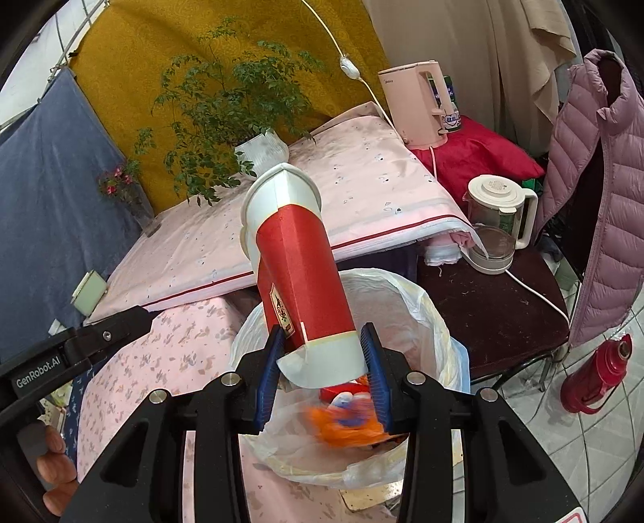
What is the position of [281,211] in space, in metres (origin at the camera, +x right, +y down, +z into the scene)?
(-0.021, -0.030, 0.125)

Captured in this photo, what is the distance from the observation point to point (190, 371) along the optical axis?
32.7 centimetres

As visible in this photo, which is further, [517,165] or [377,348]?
[517,165]

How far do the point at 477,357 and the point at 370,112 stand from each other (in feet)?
2.64

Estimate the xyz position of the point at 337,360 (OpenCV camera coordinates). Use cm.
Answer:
(0.5, 3.5, 9.3)

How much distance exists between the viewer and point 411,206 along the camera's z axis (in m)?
0.32

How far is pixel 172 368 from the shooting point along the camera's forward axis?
34.9 cm

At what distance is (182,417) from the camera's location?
0.203 ft

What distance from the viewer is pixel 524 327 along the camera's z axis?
0.41m

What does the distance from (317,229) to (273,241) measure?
0.077ft

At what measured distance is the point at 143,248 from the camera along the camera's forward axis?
91.3 centimetres

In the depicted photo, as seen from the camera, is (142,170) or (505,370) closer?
(505,370)

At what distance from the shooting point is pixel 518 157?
46.8 cm

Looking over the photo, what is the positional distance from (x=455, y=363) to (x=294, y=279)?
0.553ft

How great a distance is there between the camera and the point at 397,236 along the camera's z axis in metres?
0.32

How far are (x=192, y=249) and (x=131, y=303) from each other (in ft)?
0.78

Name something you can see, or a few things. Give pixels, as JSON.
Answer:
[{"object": "glass kettle", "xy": [497, 225]}]

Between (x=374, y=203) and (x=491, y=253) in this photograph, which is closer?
(x=374, y=203)
